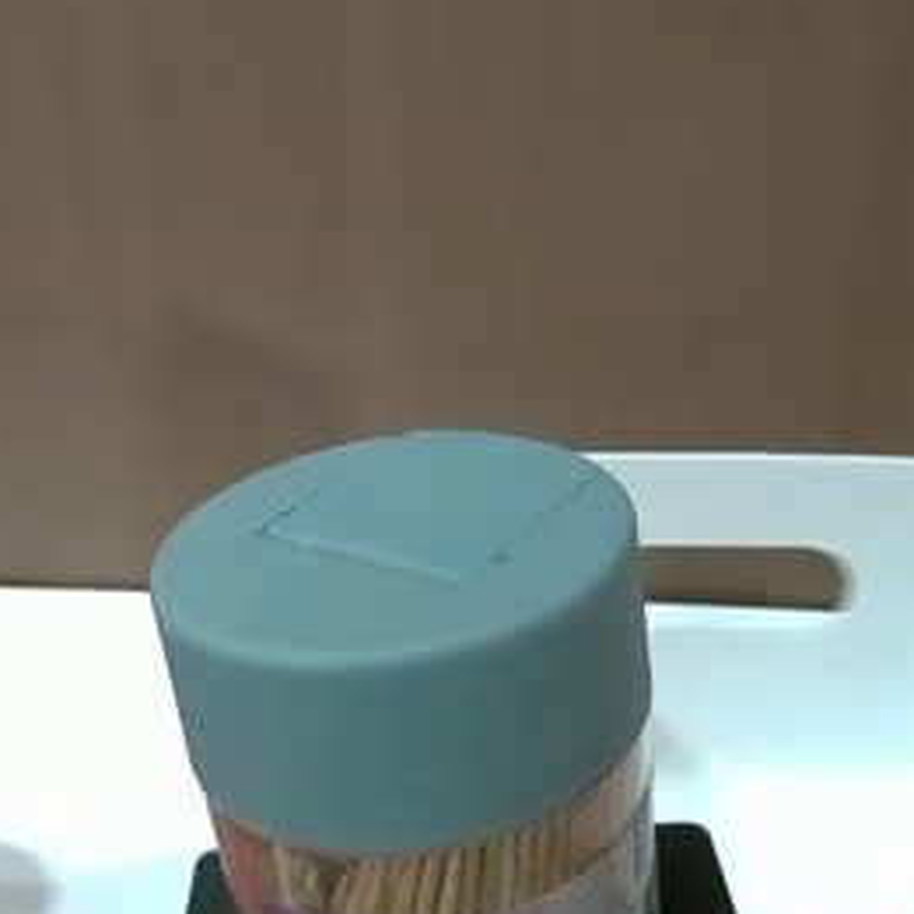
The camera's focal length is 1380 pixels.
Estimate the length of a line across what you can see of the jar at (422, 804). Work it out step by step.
Physical span: about 3.9 cm
Edges: (215, 824), (651, 784)
Span in the image = sqrt((651 - 215)^2 + (824 - 784)^2) = 438 px
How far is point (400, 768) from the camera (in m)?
0.108
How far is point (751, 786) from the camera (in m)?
0.425
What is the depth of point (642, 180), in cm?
42.5
